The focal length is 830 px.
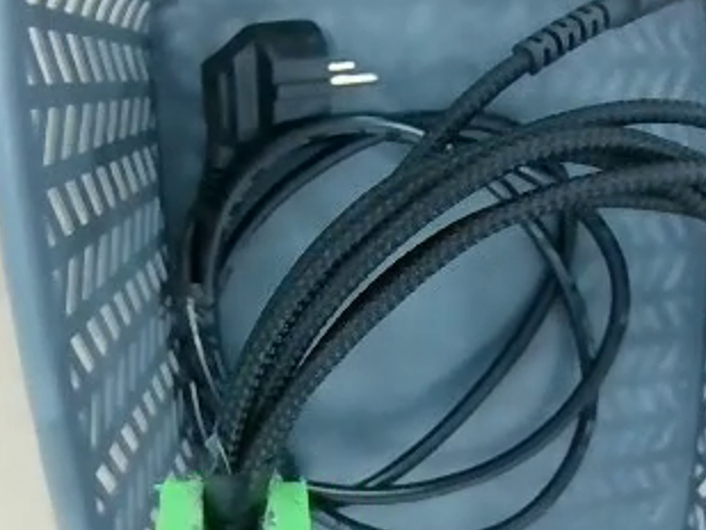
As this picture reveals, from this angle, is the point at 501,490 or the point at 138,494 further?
the point at 501,490

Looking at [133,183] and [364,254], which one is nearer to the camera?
[364,254]

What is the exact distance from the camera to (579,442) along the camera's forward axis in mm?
292

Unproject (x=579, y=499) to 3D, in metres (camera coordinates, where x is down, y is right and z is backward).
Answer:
(0.095, 0.092, -0.321)

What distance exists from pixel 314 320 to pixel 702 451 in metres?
0.238

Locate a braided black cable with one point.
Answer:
[394, 213]

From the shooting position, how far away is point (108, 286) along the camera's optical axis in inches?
8.68

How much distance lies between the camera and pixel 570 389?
1.014 feet

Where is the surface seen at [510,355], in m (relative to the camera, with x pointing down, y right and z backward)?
(0.033, 0.058, -0.299)

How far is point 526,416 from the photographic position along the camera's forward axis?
1.023 feet

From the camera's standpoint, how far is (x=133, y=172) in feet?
0.828

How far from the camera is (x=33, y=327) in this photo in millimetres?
172

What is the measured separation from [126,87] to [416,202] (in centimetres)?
14.4

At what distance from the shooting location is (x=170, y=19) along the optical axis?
0.272 metres

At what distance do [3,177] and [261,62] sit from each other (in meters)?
0.102

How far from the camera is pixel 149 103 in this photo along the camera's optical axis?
0.273 meters

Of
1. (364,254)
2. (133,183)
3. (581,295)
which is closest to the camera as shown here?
(364,254)

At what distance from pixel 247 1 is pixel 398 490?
0.178 m

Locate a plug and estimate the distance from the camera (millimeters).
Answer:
(266, 87), 245 millimeters
